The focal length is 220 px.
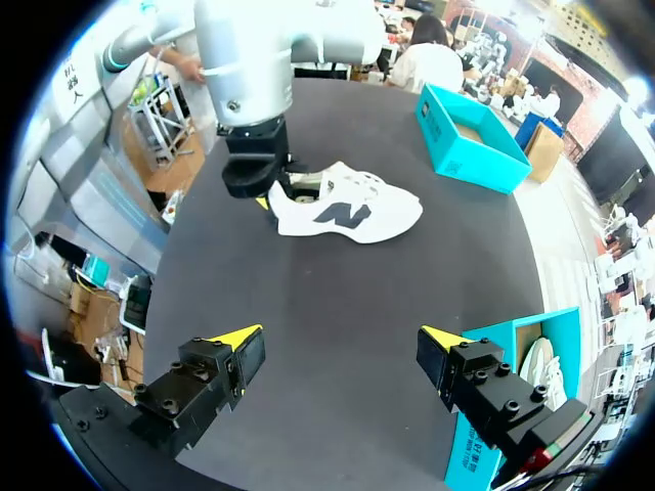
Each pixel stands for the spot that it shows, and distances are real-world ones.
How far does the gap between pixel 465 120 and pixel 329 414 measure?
3.375ft

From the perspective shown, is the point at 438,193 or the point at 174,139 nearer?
the point at 438,193

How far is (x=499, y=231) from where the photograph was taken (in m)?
0.469

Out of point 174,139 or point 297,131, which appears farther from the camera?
point 174,139

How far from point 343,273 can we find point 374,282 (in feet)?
0.190

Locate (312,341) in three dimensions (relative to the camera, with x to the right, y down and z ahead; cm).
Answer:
(-4.8, 14.8, 33.2)

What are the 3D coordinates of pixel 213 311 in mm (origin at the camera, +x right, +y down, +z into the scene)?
(-234, 109, 332)

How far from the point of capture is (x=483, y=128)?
0.625 m

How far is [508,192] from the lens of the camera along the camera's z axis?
0.530 metres

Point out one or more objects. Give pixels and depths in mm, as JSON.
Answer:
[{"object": "white shoe", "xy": [353, 210], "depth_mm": 354}]

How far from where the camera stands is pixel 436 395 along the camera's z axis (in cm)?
30.3

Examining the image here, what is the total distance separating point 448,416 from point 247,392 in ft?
1.220

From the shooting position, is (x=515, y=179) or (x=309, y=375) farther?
(x=515, y=179)

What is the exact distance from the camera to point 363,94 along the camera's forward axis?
0.692 meters

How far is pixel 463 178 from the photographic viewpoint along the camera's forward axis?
0.518 meters

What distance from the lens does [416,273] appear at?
398 millimetres

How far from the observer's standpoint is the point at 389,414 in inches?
11.26

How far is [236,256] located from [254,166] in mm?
205
